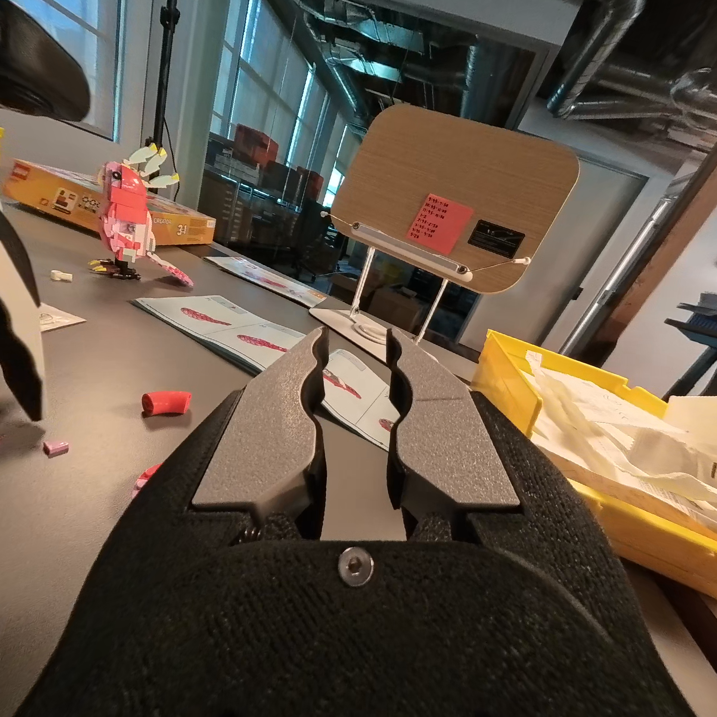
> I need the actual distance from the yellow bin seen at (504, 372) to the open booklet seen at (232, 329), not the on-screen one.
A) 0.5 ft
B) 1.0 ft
B
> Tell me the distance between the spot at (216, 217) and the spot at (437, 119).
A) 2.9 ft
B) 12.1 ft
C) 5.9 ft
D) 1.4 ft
B
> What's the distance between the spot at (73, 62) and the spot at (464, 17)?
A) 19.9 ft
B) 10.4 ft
B
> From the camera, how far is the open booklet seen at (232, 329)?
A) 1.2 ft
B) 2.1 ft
A
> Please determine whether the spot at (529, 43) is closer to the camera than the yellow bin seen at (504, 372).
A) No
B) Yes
A
